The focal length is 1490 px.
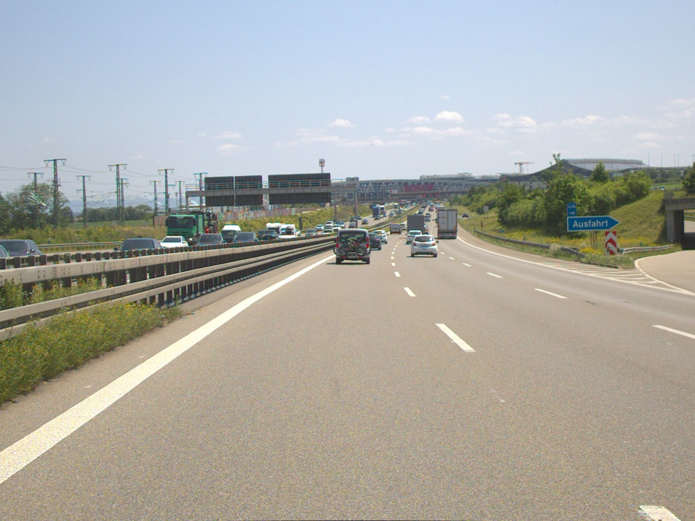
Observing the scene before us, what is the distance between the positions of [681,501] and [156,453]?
3709mm

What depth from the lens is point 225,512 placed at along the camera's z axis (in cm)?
821

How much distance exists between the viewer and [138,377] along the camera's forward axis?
15.8 metres

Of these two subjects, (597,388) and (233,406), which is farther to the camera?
(597,388)

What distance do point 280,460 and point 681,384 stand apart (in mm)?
6911

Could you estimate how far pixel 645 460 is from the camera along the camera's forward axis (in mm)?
10316

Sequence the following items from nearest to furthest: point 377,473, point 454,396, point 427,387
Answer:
point 377,473 → point 454,396 → point 427,387

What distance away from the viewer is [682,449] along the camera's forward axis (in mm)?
10884

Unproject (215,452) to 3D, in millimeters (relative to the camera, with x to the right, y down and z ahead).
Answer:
(-931, 1343, 10466)

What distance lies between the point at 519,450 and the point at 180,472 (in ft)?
8.56

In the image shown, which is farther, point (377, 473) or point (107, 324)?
point (107, 324)

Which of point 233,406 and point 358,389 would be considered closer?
point 233,406

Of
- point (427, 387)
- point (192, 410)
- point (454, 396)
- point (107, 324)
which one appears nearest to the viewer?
point (192, 410)

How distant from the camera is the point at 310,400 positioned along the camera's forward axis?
13913 mm

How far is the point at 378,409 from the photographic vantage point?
13.2m

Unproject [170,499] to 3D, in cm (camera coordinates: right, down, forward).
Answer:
(-103, 137, 862)

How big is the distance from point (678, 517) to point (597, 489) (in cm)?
93

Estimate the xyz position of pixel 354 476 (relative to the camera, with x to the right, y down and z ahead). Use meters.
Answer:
(0.04, 1.37, 9.52)

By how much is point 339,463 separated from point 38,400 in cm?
456

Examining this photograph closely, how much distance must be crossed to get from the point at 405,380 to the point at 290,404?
2494mm

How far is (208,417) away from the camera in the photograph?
12.6 metres

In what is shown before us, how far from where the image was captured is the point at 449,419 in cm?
1263

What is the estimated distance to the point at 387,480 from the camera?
9.38 m
